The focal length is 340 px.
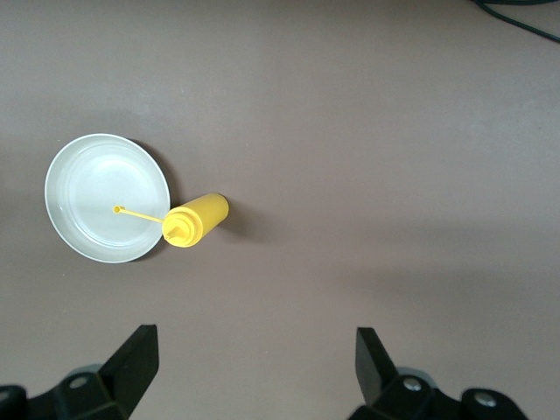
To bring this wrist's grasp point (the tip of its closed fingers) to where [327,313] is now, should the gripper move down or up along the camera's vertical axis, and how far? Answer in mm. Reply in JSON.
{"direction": "down", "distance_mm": 104}

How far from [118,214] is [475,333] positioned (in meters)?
0.593

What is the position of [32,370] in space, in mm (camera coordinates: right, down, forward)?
(-447, 285, 602)

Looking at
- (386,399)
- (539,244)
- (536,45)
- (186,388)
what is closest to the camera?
(386,399)

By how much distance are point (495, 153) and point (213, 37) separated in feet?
1.437

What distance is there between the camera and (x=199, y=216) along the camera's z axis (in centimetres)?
39.7

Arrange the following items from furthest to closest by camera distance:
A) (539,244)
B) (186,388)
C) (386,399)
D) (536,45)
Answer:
1. (186,388)
2. (539,244)
3. (536,45)
4. (386,399)

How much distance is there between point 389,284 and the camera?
52.4 cm

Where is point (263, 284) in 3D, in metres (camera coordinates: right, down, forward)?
(-0.029, 0.117, 0.541)

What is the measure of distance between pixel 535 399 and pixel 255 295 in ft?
1.558

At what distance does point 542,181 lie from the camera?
481mm

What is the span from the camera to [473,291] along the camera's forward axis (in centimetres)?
51.6

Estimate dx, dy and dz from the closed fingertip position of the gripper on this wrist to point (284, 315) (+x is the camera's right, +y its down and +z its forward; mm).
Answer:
(15, 108, 383)

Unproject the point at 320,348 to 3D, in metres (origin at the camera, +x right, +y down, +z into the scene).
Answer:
(0.063, 0.224, 0.552)

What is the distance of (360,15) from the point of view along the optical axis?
0.464 metres

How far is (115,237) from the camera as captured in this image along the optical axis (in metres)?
0.539

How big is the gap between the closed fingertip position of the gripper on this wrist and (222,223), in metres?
0.375

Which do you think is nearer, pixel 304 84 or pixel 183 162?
pixel 304 84

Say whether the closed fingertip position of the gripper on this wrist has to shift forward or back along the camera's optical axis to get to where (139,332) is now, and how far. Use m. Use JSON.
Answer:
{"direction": "back", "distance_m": 0.025}

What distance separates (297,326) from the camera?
549mm

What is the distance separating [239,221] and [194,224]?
0.470 ft

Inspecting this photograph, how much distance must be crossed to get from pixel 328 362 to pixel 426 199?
0.999 feet

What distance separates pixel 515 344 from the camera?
52.4 centimetres

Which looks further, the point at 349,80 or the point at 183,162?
the point at 183,162

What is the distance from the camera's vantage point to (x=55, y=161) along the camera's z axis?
0.504 m

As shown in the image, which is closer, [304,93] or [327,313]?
[304,93]

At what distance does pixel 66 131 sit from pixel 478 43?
0.617m
